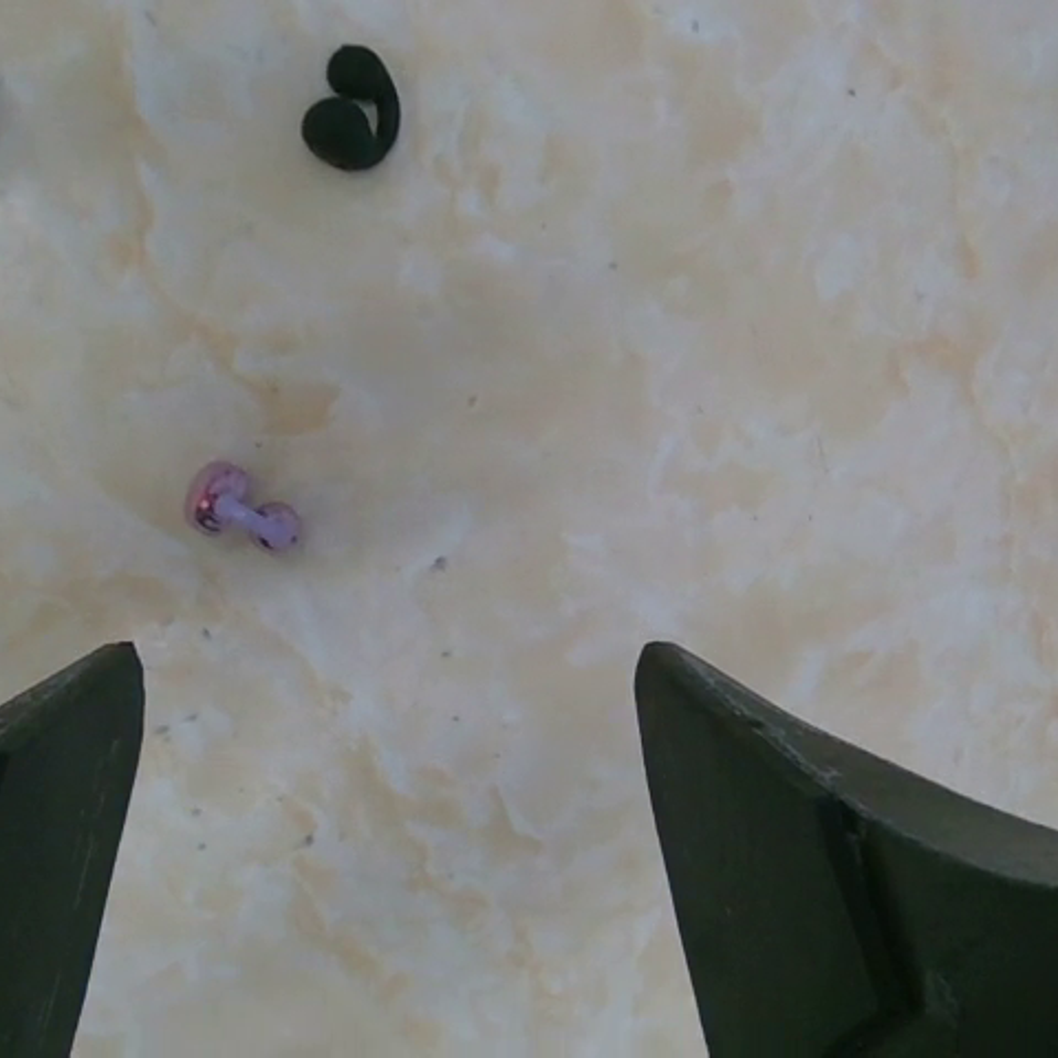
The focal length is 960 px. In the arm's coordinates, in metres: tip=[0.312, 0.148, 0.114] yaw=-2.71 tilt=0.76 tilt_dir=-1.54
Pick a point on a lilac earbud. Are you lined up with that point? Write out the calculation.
Lilac earbud: at (223, 483)
Where the gripper would land if lowered vertically: (255, 549)
Error right in the picture ≈ -0.009 m
Error up in the picture ≈ 0.019 m
Picture right, in the arm's axes = (cos(yaw), sin(yaw)) = (cos(-2.71), sin(-2.71)) = (-0.908, -0.418)
Picture up, in the arm's axes = (-sin(yaw), cos(yaw)) = (0.418, -0.908)
Move = error right × picture right + error up × picture up = -0.009 × (-0.908, -0.418) + 0.019 × (0.418, -0.908) = (0.016, -0.013) m
New position = tip + move = (0.312, 0.148) + (0.016, -0.013) = (0.328, 0.135) m
Length of the move = √(0.016² + (-0.013)²) = 0.021 m
Lined up (within 0.02 m)? 0.021 ≥ 0.02, so no
